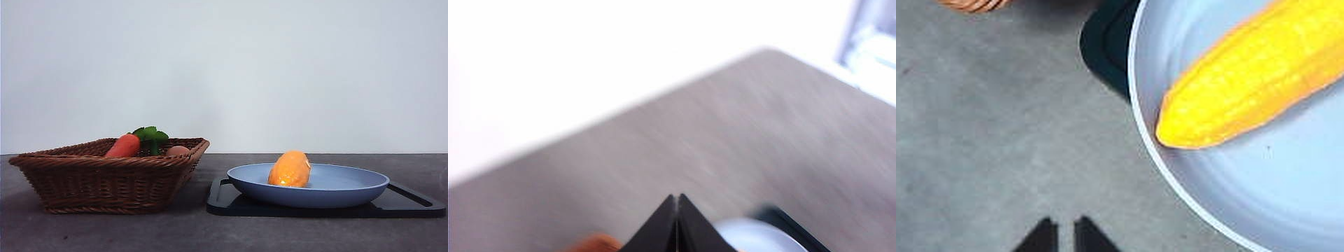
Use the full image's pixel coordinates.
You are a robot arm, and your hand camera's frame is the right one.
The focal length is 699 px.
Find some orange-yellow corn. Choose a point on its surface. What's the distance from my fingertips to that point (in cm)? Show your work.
Where the fingertips would meet: pixel (1068, 238), depth ≈ 12.3 cm
Orange-yellow corn: pixel (1296, 44), depth ≈ 30.5 cm
Ahead = object depth - fingertip depth = 30.5 - 12.3 = 18.2 cm
Right of the fingertips ≈ 10.1 cm
Down from the fingertips ≈ -4.1 cm
Distance = √(ahead² + right² + down²) = √(18.2² + 10.1² + (-4.1)²) = 21.2 cm
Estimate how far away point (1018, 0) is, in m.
0.412
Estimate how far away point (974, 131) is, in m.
0.390
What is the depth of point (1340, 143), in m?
0.327
